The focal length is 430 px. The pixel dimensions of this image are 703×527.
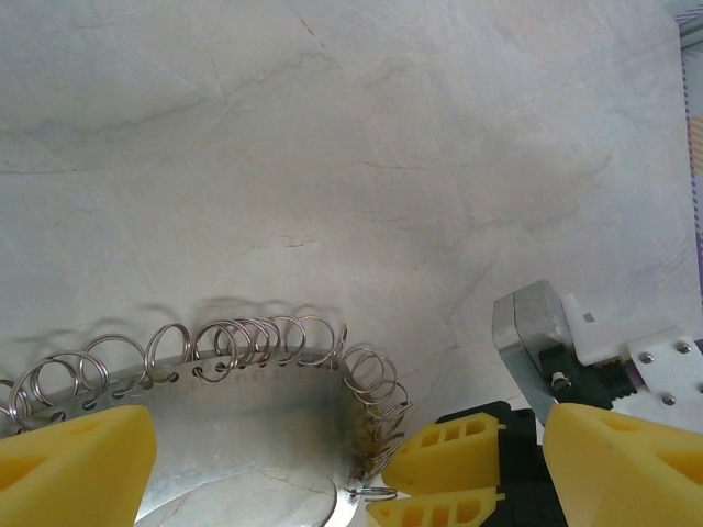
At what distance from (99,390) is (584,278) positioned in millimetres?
371

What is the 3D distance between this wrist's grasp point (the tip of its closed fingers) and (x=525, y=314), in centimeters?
8.9

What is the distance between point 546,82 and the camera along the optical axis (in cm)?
36.6

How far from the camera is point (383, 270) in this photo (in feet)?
0.784

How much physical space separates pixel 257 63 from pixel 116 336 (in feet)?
0.453

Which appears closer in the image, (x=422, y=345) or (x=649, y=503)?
(x=649, y=503)

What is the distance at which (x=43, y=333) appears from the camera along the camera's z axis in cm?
14.7

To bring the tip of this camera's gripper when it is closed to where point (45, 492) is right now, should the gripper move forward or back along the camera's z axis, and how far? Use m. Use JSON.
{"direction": "back", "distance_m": 0.031}

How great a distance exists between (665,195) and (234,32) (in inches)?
20.97

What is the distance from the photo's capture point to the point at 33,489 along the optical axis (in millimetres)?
61

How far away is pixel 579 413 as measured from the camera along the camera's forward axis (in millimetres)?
83

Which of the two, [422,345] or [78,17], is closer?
[78,17]

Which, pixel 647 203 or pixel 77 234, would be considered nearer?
pixel 77 234

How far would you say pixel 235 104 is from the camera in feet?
0.644

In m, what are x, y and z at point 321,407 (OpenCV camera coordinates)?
(-0.012, 0.069, 0.208)

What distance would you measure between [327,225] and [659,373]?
148mm

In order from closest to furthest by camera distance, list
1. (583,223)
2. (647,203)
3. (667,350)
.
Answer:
(667,350) → (583,223) → (647,203)

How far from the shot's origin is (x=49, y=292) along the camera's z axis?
0.489ft

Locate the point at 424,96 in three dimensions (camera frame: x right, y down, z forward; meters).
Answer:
(0.050, -0.107, 0.273)

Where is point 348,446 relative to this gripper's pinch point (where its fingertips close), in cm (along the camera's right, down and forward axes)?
(0.1, 5.6, 12.2)

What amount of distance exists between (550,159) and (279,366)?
291 mm

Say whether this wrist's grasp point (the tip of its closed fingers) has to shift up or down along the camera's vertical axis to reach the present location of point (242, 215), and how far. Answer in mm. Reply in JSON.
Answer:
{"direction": "up", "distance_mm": 57}

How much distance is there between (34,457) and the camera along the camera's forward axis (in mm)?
70

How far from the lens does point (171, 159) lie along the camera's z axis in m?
0.178

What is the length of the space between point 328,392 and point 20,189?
0.495 feet

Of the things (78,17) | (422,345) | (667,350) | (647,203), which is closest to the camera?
(667,350)

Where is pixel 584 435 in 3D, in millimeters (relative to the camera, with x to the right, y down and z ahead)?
(44, 32, 79)
